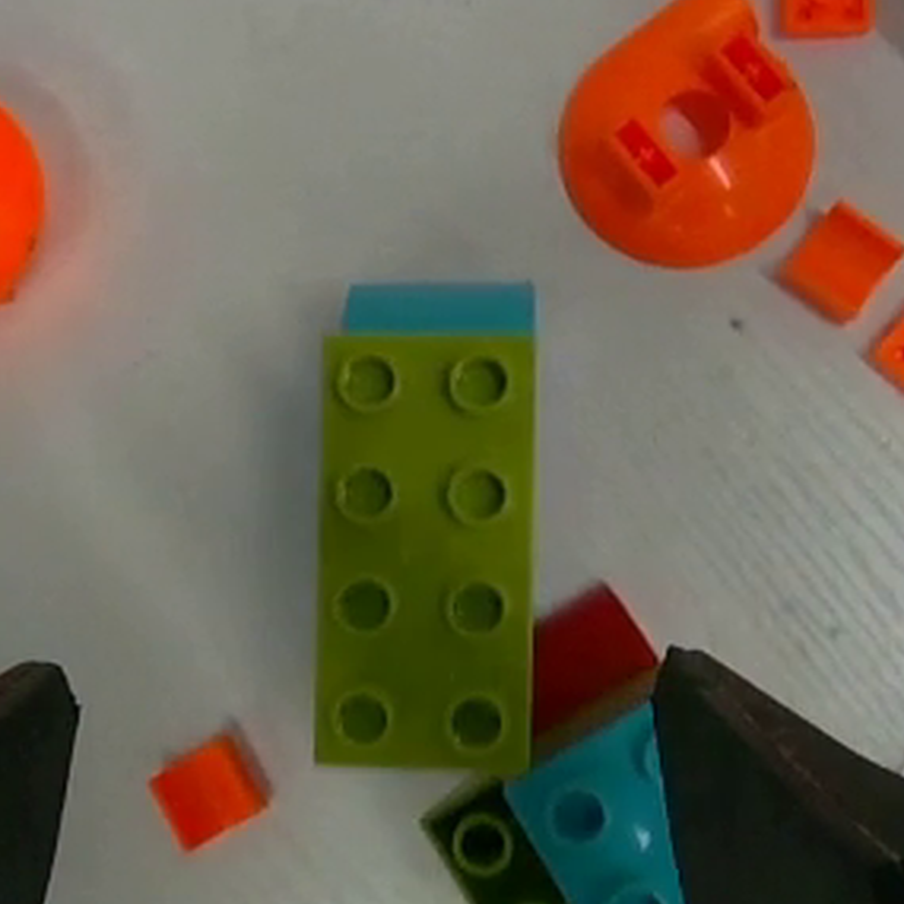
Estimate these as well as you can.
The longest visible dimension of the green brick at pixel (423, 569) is 6 cm.
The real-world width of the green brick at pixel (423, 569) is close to 3 cm.
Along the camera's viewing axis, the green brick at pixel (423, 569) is 18 cm out.
